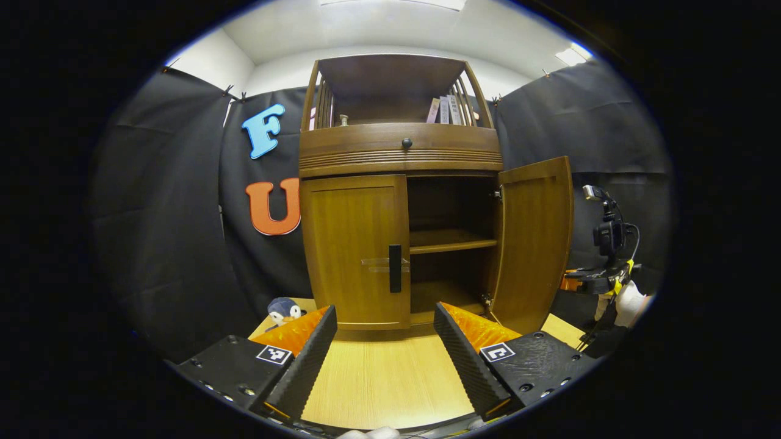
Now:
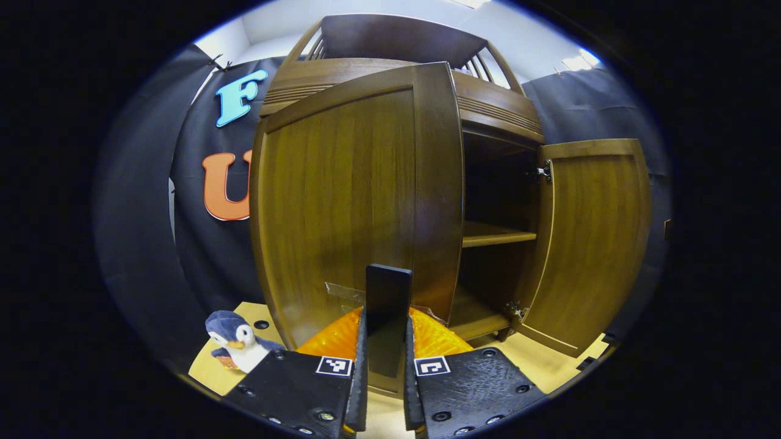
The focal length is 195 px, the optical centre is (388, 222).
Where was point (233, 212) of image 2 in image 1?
[277, 228]
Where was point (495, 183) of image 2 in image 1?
[473, 200]
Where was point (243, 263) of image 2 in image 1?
[286, 266]
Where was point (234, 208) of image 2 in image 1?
[278, 225]
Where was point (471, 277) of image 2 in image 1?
[462, 273]
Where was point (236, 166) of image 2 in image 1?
[275, 192]
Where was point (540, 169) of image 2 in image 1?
[497, 192]
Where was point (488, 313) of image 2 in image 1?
[470, 302]
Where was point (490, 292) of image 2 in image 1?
[474, 284]
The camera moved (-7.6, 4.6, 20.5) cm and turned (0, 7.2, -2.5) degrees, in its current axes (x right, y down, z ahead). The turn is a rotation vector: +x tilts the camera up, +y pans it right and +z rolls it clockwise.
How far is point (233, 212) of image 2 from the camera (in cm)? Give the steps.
Match in image 1: (277, 228)
Lens distortion: too large to triangulate
Depth by eye ≈ 53.0 cm
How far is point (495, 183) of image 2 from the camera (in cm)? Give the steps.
Match in image 1: (473, 200)
Lens distortion: too large to triangulate
Depth by eye ≈ 48.5 cm
